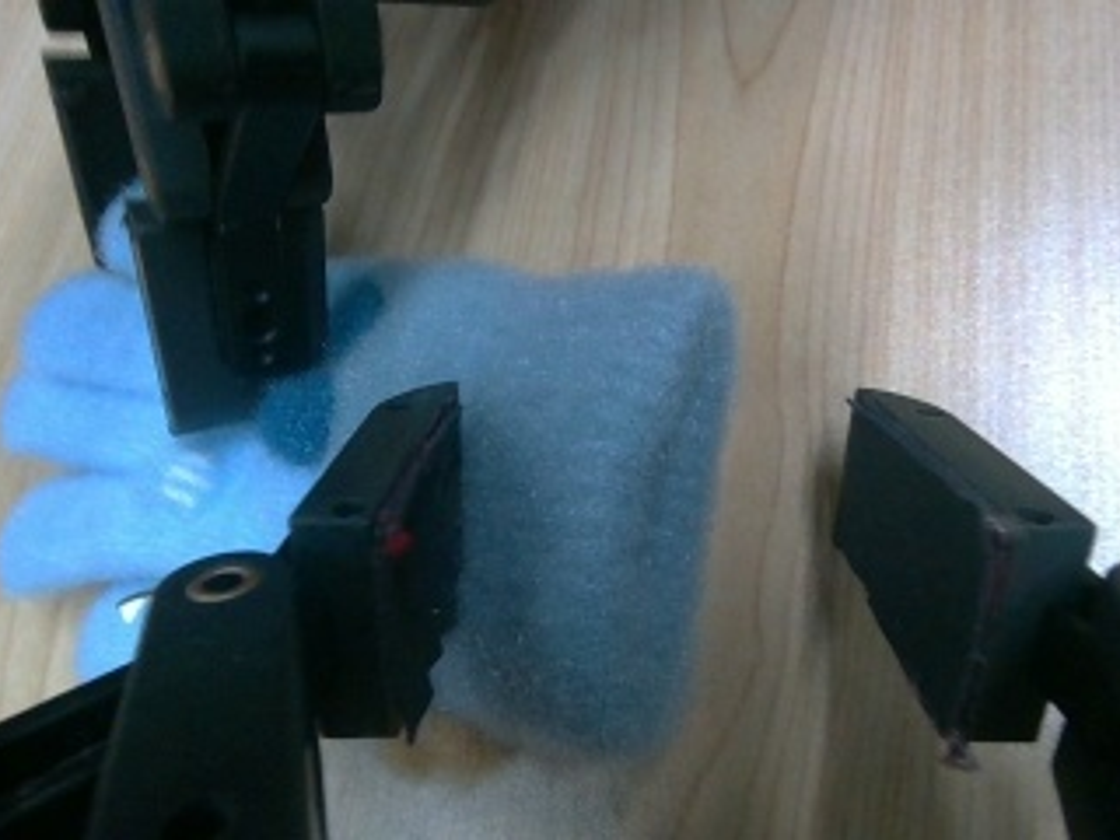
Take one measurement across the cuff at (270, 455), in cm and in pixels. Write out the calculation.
Physical size ≈ 11.9 cm
Edge pixels: (0, 413), (709, 524)
Apparent size = sqrt((709 - 0)^2 + (524 - 413)^2) = 718 px
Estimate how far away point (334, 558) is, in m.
0.066
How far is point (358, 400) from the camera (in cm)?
10.2
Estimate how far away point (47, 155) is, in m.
0.191
